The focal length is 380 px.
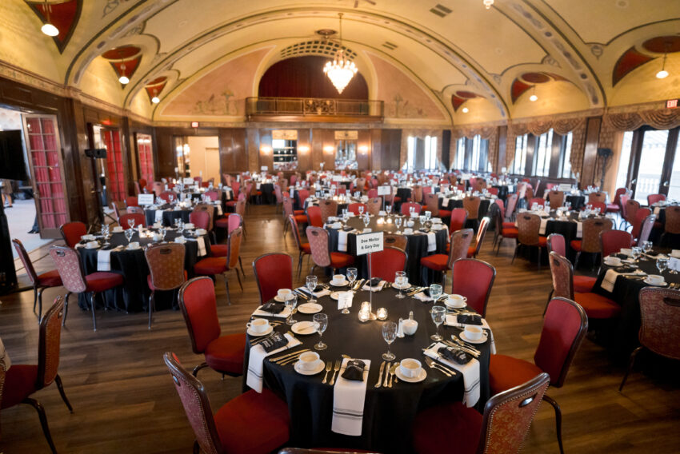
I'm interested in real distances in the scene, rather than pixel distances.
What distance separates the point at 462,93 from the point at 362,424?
18.5 metres

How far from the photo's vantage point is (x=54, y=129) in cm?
852

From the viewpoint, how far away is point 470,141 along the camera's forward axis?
19.8m

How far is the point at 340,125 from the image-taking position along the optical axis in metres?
19.6

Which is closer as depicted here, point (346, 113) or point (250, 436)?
point (250, 436)

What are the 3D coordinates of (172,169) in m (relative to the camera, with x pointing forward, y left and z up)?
(18.06, 8.00, 2.73)

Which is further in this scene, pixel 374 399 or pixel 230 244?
pixel 230 244

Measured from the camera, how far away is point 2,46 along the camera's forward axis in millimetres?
6312

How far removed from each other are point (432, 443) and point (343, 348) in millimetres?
735

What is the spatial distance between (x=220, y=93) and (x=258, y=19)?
19.3 ft

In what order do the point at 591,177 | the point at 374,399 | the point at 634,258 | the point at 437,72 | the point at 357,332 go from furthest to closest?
1. the point at 437,72
2. the point at 591,177
3. the point at 634,258
4. the point at 357,332
5. the point at 374,399

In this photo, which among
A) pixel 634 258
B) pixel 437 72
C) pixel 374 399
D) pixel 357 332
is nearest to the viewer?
pixel 374 399

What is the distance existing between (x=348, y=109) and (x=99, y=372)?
59.4 feet

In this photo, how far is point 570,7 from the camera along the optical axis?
9234mm

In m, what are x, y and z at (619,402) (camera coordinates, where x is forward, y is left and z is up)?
(3.24, -2.39, -1.50)

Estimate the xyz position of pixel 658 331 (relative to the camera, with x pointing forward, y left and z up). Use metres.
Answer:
(3.19, -2.69, -0.88)

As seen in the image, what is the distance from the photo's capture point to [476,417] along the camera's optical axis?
2.26 m

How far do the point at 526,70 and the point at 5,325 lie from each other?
15.2 meters

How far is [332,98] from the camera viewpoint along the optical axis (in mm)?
19922

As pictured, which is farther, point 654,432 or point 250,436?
point 654,432

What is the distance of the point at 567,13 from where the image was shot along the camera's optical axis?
953 centimetres

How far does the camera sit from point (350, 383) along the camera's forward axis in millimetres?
2086

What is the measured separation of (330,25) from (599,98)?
406 inches
